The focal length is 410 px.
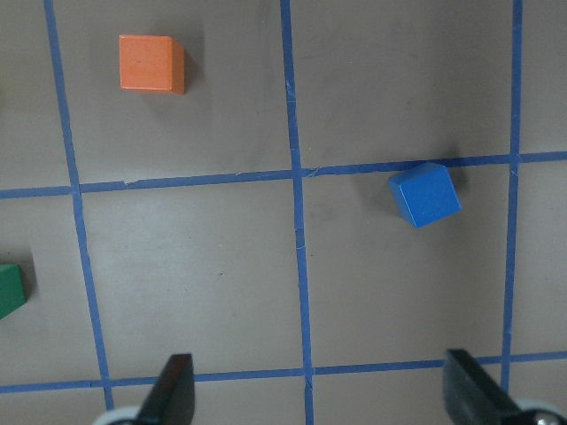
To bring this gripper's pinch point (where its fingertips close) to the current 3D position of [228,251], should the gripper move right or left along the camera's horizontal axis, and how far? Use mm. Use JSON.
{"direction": "left", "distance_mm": 76}

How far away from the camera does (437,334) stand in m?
0.483

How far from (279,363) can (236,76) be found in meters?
0.331

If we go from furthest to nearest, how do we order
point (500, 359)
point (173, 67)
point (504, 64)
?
point (500, 359) > point (504, 64) > point (173, 67)

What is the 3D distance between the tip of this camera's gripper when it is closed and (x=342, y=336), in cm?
34.1

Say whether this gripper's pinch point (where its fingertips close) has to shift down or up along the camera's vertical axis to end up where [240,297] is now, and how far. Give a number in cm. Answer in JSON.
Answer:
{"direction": "down", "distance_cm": 4.1}

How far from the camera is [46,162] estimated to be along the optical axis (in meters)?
0.448

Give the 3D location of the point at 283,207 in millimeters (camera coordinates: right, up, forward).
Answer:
(-2, 5, 456)

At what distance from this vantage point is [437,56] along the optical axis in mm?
425

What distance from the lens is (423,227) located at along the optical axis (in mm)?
460

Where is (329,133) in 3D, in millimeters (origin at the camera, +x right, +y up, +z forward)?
(47, 85, 441)

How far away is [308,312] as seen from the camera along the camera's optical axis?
47.9 cm

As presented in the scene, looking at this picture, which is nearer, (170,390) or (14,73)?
(170,390)

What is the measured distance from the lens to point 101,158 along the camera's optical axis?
447 mm

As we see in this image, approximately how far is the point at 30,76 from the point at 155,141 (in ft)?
0.476

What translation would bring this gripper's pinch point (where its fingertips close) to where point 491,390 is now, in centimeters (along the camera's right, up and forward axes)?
(4.6, 0.8, -4.5)

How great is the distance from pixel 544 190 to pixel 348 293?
243 mm

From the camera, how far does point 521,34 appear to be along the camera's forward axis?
0.421m

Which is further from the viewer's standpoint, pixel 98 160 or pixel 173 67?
pixel 98 160

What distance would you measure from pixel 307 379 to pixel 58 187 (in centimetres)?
36.2

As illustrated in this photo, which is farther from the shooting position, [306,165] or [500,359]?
[500,359]

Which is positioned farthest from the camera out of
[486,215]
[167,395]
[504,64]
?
[486,215]

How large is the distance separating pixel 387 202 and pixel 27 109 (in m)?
0.401

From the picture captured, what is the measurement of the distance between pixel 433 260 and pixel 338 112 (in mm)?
198

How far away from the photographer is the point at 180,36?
0.423 m

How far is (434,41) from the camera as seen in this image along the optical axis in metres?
0.423

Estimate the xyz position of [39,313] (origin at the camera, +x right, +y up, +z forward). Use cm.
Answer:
(-28.8, -11.9, 48.1)
